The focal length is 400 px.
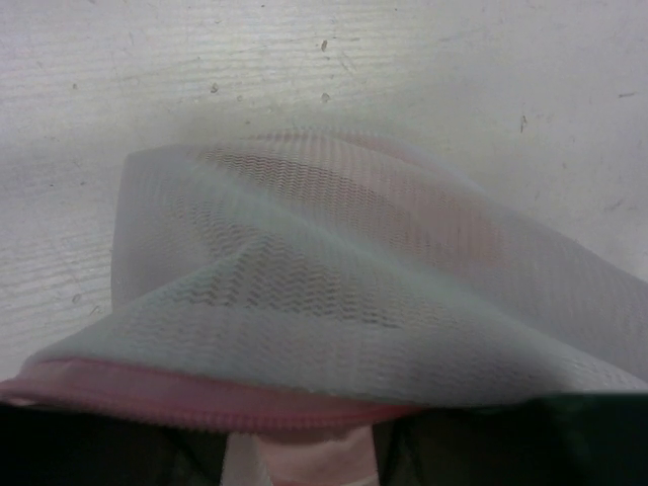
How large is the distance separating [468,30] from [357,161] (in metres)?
0.074

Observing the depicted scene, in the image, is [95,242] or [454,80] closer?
[95,242]

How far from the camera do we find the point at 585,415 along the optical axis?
0.033m

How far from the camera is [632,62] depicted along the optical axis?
0.635 feet

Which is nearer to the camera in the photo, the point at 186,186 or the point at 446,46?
the point at 186,186

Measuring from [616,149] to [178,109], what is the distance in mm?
216

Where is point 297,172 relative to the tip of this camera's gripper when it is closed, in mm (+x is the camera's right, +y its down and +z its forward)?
(-4, -52, 1)

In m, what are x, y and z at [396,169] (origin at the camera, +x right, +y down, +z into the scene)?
(0.027, -0.032, 0.162)

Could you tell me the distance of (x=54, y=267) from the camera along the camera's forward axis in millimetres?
142

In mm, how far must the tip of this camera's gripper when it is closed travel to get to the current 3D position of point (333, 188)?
47

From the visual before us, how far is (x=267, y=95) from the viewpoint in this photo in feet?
0.484

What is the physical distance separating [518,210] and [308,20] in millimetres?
133

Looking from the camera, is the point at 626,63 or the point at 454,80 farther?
the point at 626,63

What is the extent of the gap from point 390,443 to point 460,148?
0.137m

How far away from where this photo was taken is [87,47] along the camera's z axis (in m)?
0.127

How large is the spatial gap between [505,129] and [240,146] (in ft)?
0.399

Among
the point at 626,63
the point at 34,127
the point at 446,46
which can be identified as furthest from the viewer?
the point at 626,63

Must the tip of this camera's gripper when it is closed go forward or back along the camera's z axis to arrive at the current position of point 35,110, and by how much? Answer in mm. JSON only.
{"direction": "back", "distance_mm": 21}

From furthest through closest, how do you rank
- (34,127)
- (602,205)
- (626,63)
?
(602,205) > (626,63) > (34,127)

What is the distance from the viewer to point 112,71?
13.1cm

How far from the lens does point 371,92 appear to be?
15.9 centimetres

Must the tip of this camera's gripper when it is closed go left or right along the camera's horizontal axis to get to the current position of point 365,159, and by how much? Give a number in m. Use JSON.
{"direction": "right", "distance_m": 0.022}

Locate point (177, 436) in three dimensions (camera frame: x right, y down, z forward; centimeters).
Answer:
(-2.7, 3.4, 7.0)

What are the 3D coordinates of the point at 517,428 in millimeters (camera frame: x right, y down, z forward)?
(18, 17, 37)

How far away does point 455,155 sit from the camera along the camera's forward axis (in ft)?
0.585

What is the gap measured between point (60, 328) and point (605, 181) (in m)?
0.267

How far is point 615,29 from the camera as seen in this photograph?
185 mm
